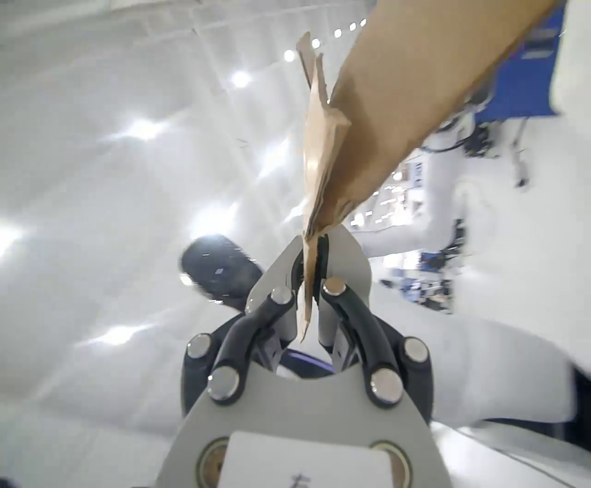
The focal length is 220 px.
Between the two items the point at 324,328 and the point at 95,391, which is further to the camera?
the point at 95,391

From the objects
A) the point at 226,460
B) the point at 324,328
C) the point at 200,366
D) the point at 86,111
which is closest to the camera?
the point at 226,460

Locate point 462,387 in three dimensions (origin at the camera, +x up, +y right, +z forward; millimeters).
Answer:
(-263, 278, 369)

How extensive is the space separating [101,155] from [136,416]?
417.4cm

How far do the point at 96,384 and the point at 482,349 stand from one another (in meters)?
4.93

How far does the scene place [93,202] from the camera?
119.90 inches

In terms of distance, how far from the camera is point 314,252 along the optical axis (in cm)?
9.6

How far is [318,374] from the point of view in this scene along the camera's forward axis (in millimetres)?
411

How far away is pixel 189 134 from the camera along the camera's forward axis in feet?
12.30

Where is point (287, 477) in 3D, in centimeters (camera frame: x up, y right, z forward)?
(-5.0, -0.3, 4.3)

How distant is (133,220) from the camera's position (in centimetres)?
337.0

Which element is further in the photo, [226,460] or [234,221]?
[234,221]

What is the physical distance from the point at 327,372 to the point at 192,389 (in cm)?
41.1

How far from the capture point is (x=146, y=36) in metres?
3.16

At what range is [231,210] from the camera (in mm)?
4343

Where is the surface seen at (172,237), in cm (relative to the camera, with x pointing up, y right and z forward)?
(-4.8, -219.5, 373.1)

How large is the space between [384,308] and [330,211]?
1.510 ft

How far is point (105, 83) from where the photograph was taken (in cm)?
294.1

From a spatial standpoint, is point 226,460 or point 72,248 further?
point 72,248

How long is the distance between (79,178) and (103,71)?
5.178ft

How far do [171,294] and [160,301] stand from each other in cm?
20.7

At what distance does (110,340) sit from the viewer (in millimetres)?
3239

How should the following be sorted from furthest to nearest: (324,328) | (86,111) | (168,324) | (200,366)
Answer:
(168,324) > (86,111) > (324,328) > (200,366)
